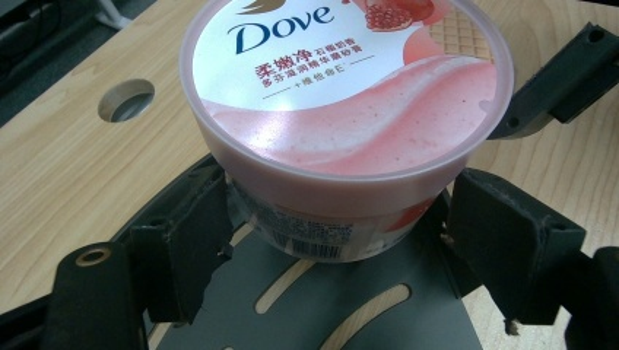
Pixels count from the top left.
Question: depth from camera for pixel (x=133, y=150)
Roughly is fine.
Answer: 24 centimetres

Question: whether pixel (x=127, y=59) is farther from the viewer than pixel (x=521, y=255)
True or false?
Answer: True

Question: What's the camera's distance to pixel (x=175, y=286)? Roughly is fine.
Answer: 7 centimetres

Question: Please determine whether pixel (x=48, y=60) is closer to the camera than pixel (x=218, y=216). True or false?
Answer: False

